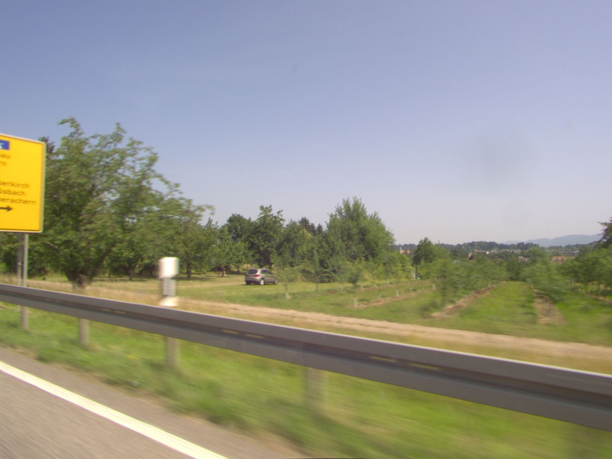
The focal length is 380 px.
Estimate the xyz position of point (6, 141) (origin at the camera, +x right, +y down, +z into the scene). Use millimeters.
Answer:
(-8418, -2378, 11200)

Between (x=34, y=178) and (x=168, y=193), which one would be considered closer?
(x=34, y=178)

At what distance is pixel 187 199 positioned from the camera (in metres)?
14.3

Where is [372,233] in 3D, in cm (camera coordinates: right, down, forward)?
(984, 65, 5482)

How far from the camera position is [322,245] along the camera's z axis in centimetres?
4407

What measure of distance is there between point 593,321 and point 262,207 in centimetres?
4163

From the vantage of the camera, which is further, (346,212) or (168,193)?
(346,212)

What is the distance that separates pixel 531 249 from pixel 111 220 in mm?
17544

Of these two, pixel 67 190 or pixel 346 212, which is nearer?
pixel 67 190

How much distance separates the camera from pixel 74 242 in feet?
50.5

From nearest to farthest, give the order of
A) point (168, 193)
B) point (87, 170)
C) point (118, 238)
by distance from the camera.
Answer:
point (118, 238), point (168, 193), point (87, 170)

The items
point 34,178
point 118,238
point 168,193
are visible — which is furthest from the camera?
point 168,193

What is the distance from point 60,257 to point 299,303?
11337 millimetres

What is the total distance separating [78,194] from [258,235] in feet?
126

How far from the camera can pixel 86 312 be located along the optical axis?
5304mm

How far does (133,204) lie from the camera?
14.3 meters

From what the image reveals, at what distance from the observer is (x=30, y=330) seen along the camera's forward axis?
6.43m

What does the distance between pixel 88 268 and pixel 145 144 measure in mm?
5209

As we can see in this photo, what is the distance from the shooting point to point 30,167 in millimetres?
11634

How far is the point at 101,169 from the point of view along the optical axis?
14.7 m

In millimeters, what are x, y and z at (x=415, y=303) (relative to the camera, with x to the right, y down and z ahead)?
(7071, 4573, 23588)

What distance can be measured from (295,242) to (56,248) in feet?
130

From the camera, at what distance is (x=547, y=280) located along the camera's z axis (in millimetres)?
19232
